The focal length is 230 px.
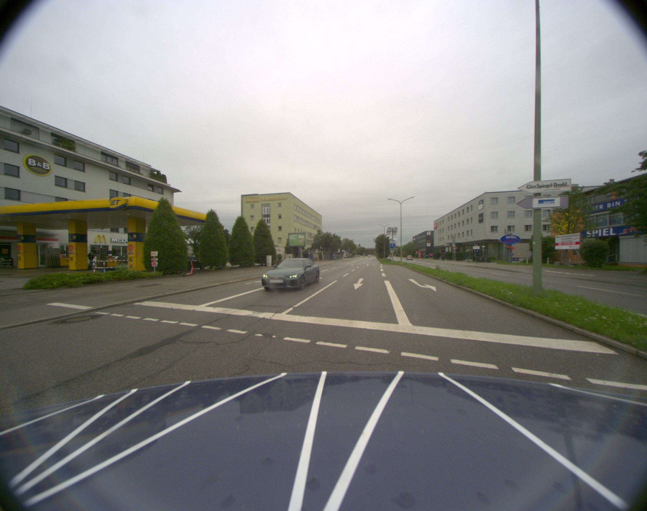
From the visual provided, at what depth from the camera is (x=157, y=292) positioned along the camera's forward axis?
34.6ft

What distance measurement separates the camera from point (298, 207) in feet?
230

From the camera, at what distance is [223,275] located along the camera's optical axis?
17.7 m

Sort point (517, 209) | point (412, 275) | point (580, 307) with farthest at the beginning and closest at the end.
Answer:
1. point (412, 275)
2. point (517, 209)
3. point (580, 307)

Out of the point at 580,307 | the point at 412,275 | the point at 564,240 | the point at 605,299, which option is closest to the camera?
the point at 580,307

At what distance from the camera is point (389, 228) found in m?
40.2

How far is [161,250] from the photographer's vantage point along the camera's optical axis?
1515 centimetres

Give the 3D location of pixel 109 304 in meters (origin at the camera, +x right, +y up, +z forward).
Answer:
(-7.55, -1.63, 7.96)

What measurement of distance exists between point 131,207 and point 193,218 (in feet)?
17.0

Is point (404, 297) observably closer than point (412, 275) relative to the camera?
Yes

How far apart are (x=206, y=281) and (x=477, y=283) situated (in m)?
15.2

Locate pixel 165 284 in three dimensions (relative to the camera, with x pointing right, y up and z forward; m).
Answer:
(-8.93, -1.47, 12.75)

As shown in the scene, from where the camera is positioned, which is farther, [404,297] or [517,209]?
[404,297]

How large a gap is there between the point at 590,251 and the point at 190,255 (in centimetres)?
3493

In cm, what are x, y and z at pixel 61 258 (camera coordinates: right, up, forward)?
(-2887, 0, 2492)

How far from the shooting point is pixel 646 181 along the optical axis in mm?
13137

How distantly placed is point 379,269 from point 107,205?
23.9 meters

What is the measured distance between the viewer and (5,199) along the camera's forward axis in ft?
82.9

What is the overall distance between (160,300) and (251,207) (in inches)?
2422

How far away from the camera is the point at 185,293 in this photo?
406 inches

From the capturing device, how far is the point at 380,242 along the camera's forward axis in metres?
74.2

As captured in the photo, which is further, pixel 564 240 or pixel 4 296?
pixel 564 240

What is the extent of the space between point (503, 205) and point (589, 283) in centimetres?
4462
